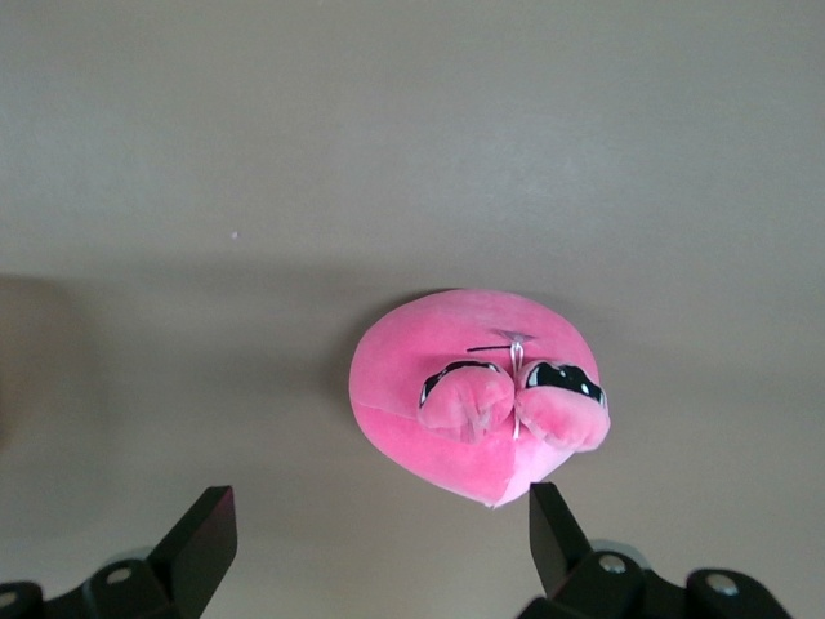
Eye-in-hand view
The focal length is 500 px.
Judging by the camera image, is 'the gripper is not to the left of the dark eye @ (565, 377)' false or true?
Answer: false
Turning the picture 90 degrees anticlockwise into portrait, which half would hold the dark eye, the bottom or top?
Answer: top
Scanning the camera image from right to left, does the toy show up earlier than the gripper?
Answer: yes
